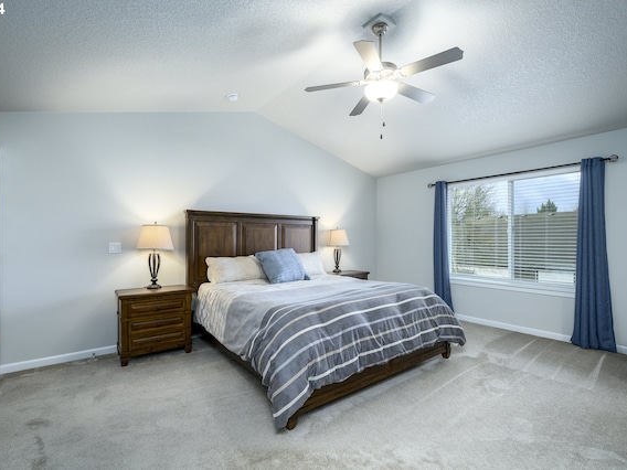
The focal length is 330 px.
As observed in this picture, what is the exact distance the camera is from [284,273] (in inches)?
156

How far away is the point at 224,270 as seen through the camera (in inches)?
153

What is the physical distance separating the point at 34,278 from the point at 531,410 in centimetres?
447

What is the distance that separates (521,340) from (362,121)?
3.38 meters

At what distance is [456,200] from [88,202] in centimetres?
498

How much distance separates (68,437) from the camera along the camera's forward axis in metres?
2.06

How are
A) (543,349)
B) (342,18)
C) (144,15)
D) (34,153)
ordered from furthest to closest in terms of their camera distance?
(543,349)
(34,153)
(342,18)
(144,15)

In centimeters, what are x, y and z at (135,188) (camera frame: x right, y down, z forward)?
(-204, -54, 373)

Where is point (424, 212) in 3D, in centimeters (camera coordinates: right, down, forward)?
(182, -37, 545)

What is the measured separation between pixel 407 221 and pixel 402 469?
4.33 meters

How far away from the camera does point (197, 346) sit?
3.80 meters

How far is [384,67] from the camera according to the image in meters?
2.46

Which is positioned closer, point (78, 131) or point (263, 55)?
point (263, 55)

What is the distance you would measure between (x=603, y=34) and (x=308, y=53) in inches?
89.2

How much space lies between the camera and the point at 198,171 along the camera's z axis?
13.7ft

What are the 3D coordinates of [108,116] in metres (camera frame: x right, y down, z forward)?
(-2.25, -1.30, 3.58)

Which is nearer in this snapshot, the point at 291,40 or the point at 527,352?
the point at 291,40

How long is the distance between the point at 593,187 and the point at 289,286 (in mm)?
3580

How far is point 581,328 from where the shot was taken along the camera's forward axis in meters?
3.82

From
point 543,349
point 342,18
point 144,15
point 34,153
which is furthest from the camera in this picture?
point 543,349

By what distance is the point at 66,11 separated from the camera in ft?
6.09

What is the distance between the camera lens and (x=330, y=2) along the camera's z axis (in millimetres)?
2323
